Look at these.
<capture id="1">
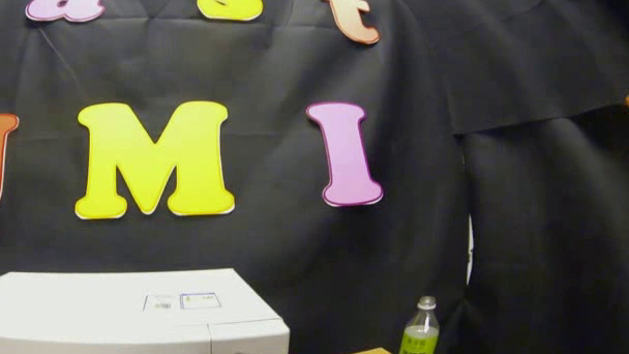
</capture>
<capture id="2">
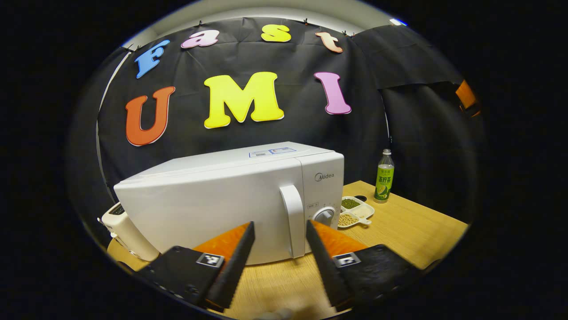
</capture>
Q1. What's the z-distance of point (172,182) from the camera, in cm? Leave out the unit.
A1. 14.1

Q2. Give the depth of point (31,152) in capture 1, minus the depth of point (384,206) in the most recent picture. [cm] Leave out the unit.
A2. 13.5

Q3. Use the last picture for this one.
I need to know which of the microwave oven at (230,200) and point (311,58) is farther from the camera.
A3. point (311,58)

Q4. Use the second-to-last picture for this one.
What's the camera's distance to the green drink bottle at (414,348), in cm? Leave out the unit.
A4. 42.9

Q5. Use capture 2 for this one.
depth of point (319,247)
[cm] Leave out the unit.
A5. 8.7

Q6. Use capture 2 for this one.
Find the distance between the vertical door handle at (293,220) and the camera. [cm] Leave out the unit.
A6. 16.7

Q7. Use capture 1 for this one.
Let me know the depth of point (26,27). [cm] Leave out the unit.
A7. 51.6

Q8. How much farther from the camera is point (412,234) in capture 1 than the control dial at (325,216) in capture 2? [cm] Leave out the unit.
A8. 61.2

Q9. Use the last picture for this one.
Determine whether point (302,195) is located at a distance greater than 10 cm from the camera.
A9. Yep.

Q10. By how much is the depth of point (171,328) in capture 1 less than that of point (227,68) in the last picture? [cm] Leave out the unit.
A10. 25.5

